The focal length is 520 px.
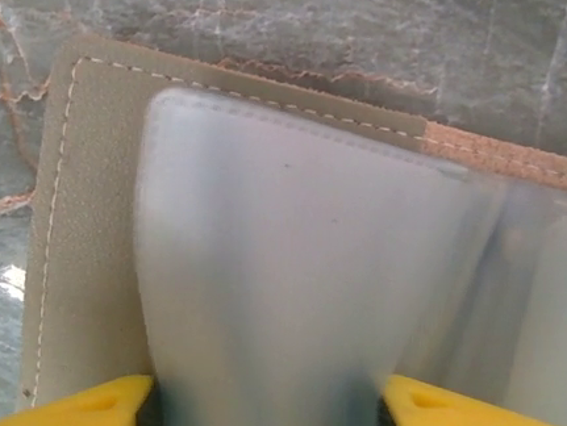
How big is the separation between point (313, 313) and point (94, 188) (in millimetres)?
44

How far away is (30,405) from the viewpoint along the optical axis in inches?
3.90

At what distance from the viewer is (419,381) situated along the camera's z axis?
8.9cm

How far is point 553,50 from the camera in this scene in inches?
3.35

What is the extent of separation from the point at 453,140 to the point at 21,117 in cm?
7.5

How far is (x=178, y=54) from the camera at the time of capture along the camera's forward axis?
86 millimetres

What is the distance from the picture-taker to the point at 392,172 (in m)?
0.08

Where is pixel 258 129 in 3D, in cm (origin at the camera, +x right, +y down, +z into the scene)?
(-0.4, -1.3, 7.9)

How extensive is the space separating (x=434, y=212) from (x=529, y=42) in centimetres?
3.2

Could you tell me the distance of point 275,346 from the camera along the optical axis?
0.280 feet

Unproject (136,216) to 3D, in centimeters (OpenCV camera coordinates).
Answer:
(-2.5, 0.1, 8.6)

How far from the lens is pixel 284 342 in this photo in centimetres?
8.5

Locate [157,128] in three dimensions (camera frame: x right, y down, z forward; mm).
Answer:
(-20, -14, 82)

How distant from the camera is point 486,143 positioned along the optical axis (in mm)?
87

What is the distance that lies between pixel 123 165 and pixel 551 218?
7.1 centimetres

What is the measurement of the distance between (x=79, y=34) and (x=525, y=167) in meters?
0.08

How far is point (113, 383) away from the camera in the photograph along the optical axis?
0.275 feet

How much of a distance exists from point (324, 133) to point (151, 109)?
2.8cm
